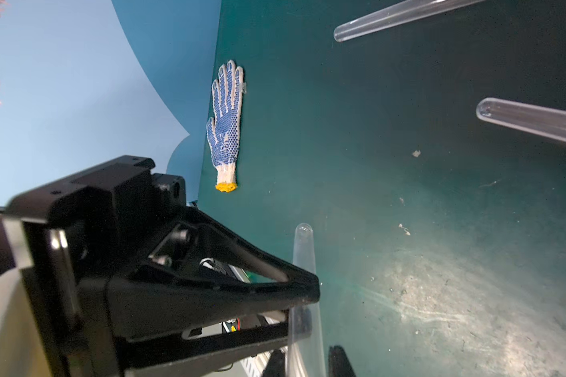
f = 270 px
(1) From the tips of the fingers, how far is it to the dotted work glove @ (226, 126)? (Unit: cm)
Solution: 45.0
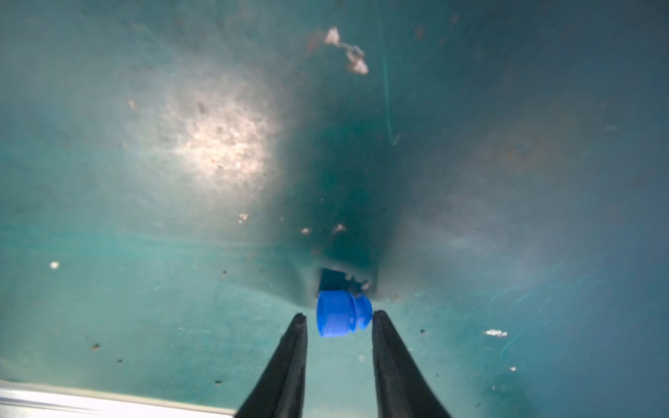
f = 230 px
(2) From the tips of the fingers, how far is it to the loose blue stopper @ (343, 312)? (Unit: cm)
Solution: 1.2
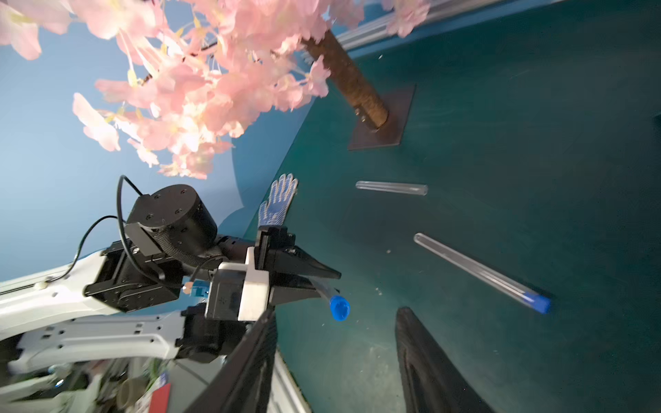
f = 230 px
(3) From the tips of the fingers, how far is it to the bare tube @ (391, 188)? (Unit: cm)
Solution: 35.8
